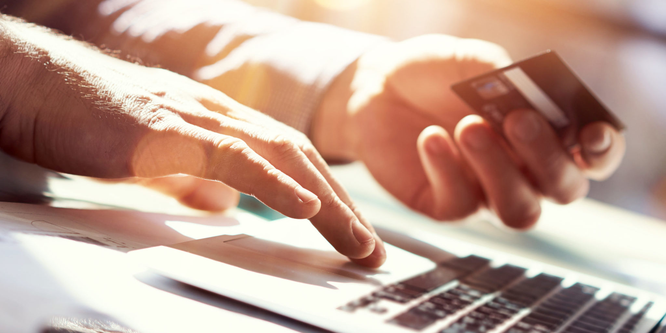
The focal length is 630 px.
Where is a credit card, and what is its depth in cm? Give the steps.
Location: (537, 95)
Edge pixels: (451, 86), (623, 125)
Size in pixels = sqrt((623 - 451)^2 + (125 - 86)^2) = 176 px
Physical size: about 8.6 cm
Distance from the camera = focal length * physical size / size in pixels = 630 * 8.6 / 176 = 30.8 cm
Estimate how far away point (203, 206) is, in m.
0.296
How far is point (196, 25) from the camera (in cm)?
43.7
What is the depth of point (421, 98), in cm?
39.7
